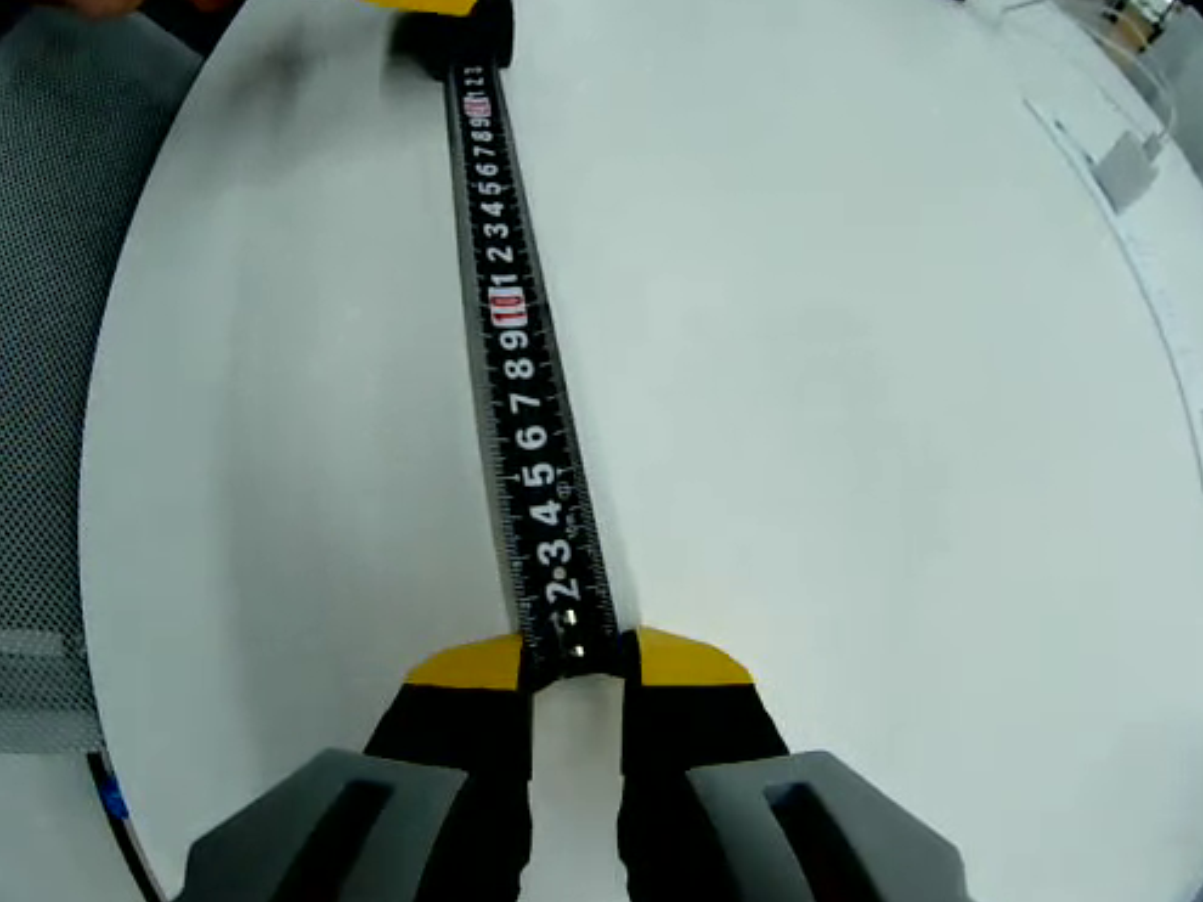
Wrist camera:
Question: Can you estimate how wide the black plastic tape measure actually is?
Answer: ~2.3 cm

Question: Tell me the distance from the camera to the black plastic tape measure.
Answer: ~11.9 cm

